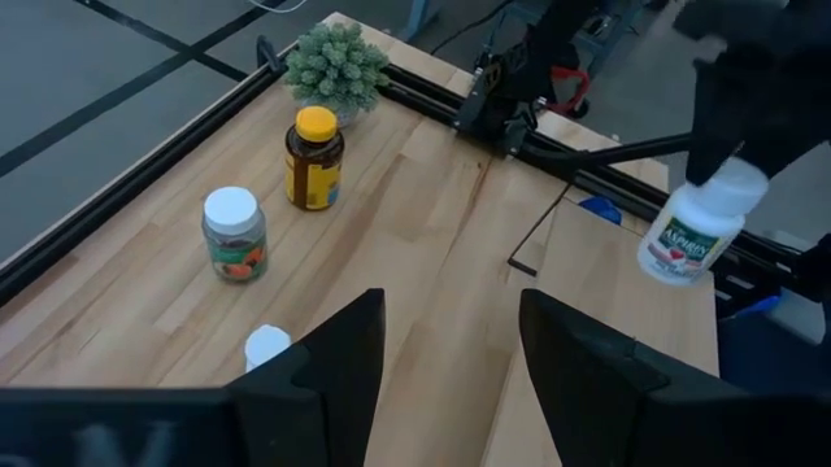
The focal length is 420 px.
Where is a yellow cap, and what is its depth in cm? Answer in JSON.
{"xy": [316, 123], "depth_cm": 49.0}
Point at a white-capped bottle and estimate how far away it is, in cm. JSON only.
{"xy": [699, 222], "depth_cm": 29.5}
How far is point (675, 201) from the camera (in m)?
0.308
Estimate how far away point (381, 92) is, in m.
0.767
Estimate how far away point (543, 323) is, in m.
0.090
